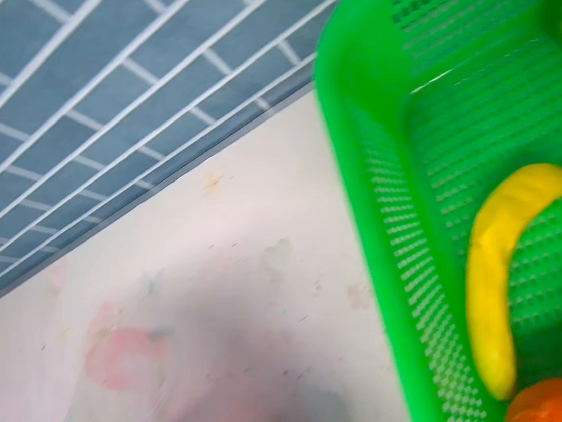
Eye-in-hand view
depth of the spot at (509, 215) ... 8 inches
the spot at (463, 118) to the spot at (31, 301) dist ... 28 inches
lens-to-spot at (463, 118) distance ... 11 inches
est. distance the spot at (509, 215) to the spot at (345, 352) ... 7 inches
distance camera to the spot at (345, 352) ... 11 inches
